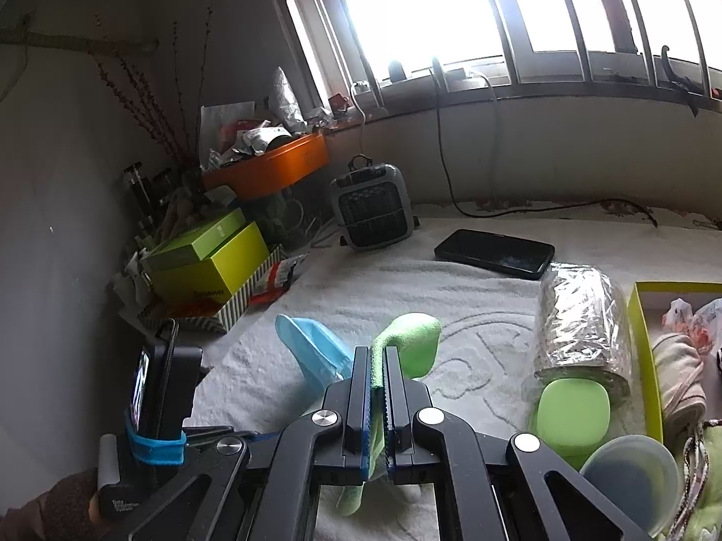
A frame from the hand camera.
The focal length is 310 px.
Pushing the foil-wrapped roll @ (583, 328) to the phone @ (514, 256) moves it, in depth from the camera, farther
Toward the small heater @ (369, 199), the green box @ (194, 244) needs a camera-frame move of 299 mm right, 61 mm up and 6 mm back.
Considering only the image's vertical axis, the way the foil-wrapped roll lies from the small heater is down.
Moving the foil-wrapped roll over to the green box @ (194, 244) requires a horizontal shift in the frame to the left.
